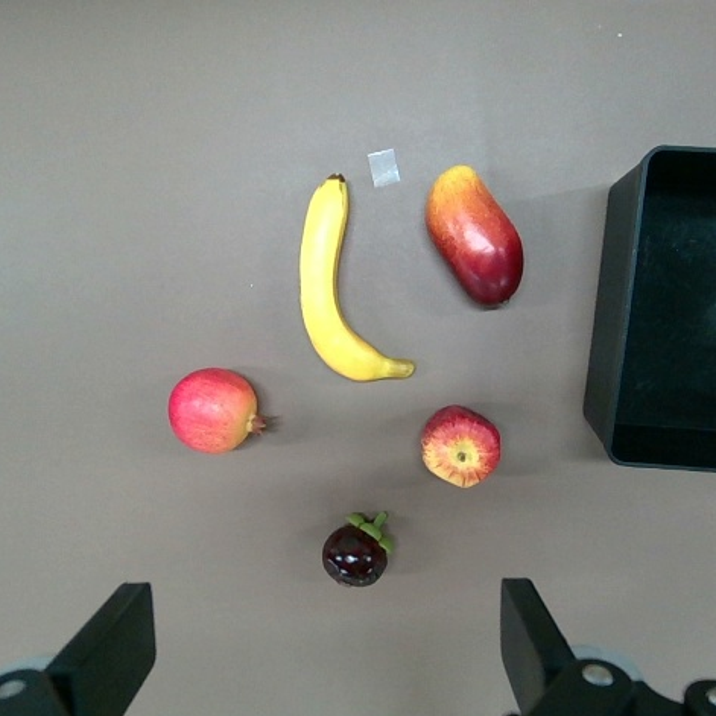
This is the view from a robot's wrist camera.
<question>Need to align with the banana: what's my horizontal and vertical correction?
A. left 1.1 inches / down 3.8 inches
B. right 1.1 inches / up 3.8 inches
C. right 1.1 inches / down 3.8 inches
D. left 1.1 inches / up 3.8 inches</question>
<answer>D.</answer>
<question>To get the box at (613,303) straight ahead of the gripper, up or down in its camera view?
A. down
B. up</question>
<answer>B.</answer>
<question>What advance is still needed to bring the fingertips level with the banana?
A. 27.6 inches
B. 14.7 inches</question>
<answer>B.</answer>
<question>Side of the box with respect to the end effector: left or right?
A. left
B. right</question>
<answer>B.</answer>
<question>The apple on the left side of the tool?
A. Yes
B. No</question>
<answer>B.</answer>
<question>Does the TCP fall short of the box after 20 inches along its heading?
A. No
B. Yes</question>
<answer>A.</answer>
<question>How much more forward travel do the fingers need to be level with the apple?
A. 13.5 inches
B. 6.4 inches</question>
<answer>A.</answer>
